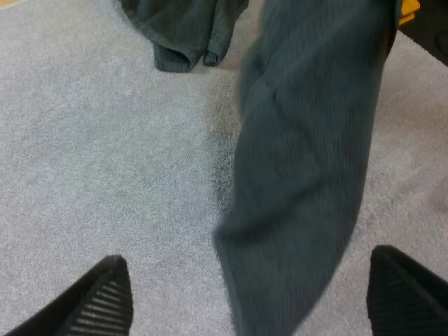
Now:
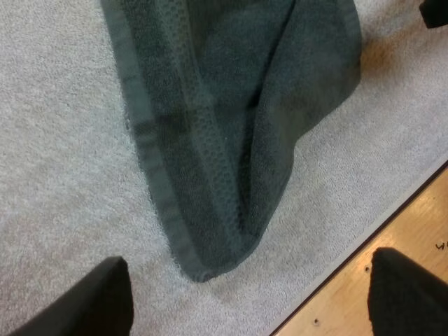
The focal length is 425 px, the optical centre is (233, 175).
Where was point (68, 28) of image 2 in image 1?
[129, 233]
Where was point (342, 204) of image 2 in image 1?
out of view
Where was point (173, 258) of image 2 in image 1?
out of view
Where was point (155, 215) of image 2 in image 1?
out of view
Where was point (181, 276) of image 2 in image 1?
out of view
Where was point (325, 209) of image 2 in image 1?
out of view
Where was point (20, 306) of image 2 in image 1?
out of view
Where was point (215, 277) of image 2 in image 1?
out of view
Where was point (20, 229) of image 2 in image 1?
out of view
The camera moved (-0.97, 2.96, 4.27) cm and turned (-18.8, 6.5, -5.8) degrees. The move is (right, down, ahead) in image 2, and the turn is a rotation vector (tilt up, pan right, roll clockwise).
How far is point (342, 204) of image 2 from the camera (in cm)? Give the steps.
Match in image 1: out of view, so can't triangulate
Estimated depth ≈ 39.6 cm
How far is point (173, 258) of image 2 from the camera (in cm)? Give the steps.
Match in image 1: out of view, so can't triangulate
Estimated depth ≈ 34.0 cm
